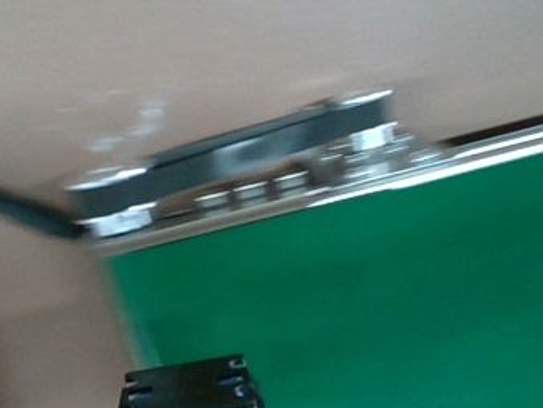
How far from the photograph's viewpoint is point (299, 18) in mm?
268

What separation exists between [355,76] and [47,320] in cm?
18.2

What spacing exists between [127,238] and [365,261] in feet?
0.28

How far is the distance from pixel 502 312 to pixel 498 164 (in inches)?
2.31

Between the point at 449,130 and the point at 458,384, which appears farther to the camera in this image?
the point at 449,130

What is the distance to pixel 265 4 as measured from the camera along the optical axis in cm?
26.4

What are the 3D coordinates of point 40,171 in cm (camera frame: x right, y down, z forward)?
(-10.1, -1.4, 26.9)

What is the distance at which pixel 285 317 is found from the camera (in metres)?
0.23

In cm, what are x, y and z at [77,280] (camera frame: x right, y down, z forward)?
(-9.1, 3.6, 28.6)

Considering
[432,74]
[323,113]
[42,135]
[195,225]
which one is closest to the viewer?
[195,225]

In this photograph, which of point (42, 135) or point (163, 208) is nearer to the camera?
point (163, 208)

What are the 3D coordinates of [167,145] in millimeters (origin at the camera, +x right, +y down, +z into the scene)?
(-46, -26, 274)

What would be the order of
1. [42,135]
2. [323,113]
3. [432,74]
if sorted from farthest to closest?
[432,74], [42,135], [323,113]

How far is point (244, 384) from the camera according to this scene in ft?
0.50

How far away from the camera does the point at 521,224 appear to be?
0.23 meters

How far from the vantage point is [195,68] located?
10.51 inches

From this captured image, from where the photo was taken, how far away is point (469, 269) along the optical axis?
0.23 meters

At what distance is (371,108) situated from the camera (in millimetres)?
247

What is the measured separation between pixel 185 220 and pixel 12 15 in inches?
4.53

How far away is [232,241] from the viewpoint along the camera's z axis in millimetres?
219

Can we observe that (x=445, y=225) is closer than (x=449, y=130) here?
Yes

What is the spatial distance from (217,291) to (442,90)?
14.2 centimetres

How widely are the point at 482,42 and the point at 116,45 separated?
0.16m
